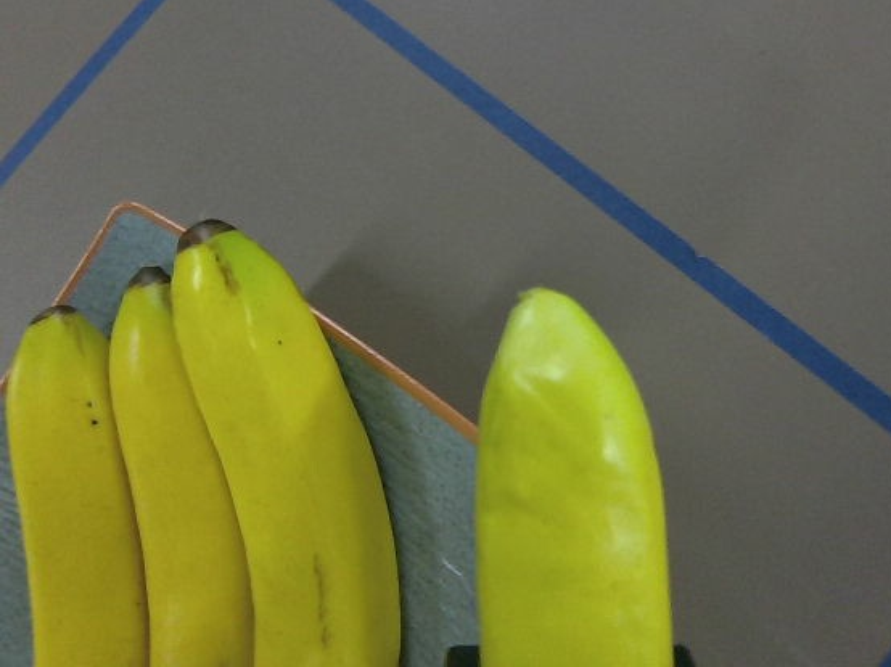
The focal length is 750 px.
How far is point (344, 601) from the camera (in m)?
0.21
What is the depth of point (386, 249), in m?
0.30
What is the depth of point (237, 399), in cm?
20.7
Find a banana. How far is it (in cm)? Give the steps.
Position in the image: (198, 585)
Endpoints: (129, 476), (218, 463)
Span in the image = √((218 − 129)² + (476 − 463)²) = 90 px
Real span ≈ 2.7 cm
Depth = focal length × real span / span in the image = 750 × 2.7 / 90 = 22.5 cm
